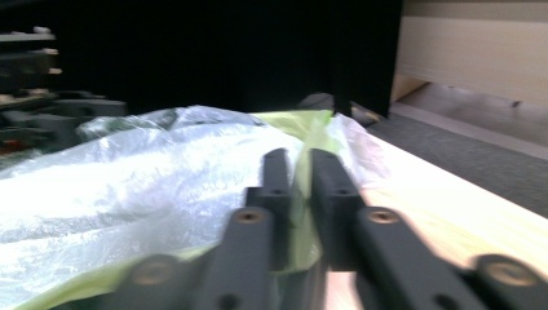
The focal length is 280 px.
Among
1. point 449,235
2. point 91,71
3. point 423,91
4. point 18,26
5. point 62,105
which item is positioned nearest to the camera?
point 62,105

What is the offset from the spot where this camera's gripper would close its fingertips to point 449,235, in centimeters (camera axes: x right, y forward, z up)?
(23.1, 26.8, -10.5)

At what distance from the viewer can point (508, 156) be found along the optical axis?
133.1 cm

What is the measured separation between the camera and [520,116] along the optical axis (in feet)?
5.063

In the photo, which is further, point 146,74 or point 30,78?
point 146,74

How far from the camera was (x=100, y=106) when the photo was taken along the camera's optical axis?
9.29 inches

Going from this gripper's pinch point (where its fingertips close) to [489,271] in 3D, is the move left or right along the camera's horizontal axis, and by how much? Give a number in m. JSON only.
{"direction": "right", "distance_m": 0.033}

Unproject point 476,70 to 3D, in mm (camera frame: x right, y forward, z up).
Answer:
(984, 1350, 407)

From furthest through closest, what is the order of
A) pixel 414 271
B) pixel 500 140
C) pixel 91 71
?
1. pixel 500 140
2. pixel 91 71
3. pixel 414 271

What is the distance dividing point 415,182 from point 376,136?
1.269m

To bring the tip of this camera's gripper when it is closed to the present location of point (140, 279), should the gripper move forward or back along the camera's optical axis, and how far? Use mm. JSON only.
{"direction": "back", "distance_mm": 57}

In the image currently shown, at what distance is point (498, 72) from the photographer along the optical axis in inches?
50.42

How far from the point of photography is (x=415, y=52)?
1.565 meters

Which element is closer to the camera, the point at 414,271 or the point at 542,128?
the point at 414,271

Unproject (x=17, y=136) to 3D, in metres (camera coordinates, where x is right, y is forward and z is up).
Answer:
(-0.189, 0.206, 0.013)

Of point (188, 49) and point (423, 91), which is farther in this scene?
point (423, 91)

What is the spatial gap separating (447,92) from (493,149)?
64.8 centimetres

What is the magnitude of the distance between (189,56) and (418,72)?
1.266m

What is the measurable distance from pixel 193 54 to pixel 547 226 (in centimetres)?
128.4

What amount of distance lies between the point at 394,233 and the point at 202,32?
1360 mm

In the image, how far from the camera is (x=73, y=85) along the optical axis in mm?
1069

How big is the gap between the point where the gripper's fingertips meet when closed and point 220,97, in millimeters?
1415

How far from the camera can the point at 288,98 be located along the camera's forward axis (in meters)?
1.749

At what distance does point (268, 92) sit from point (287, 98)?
0.163 m

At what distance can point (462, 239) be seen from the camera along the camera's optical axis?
14.65 inches

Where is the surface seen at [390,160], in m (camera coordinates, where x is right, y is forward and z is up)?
(0.220, 0.524, -0.012)

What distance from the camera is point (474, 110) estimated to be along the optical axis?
1671 millimetres
